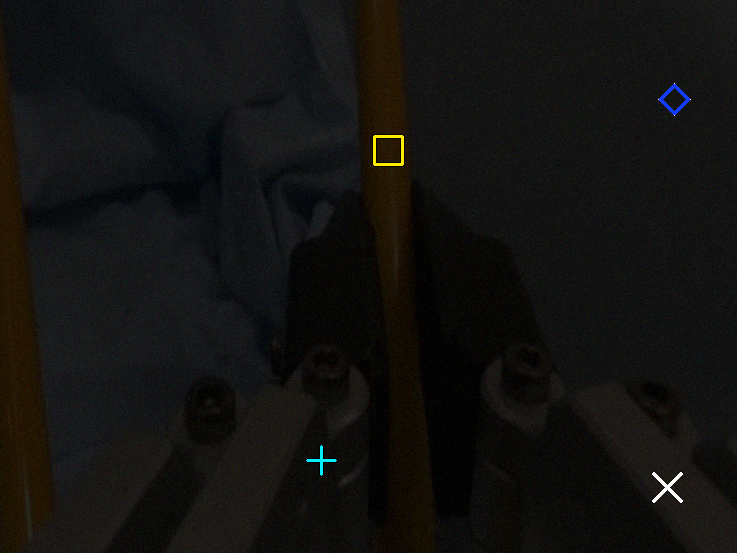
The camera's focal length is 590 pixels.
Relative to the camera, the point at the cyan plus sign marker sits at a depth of 80 millimeters.
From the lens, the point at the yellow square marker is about 127 millimeters away.
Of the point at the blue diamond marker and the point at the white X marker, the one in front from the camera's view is the point at the white X marker.
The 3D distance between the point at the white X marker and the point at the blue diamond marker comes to 500 millimeters.
